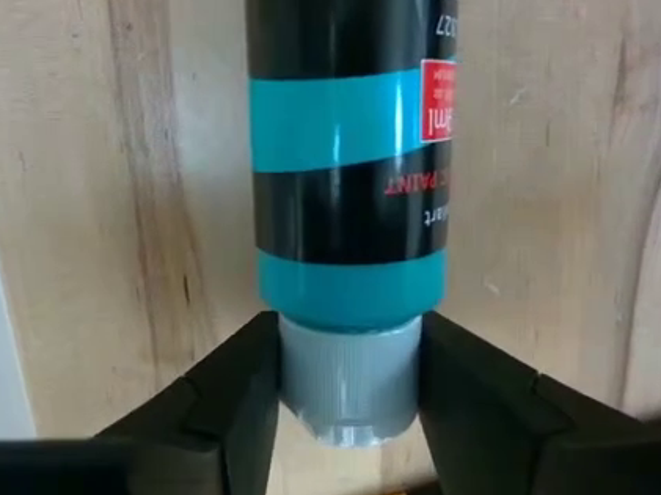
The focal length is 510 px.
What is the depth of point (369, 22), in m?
0.073
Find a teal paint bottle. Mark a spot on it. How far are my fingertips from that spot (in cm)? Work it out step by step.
Where the fingertips would meet: at (355, 341), depth ≈ 10.9 cm
Teal paint bottle: at (347, 145), depth ≈ 7.7 cm
Ahead = object depth − fingertip depth = 7.7 − 10.9 = -3.2 cm
Right of the fingertips ≈ -0.4 cm
Down from the fingertips ≈ -3.5 cm
Straight-line distance = √(ahead² + right² + down²) = √((-3.2)² + (-0.4)² + (-3.5)²) = 4.8 cm
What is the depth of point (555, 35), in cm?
10.0
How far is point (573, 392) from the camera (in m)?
0.069
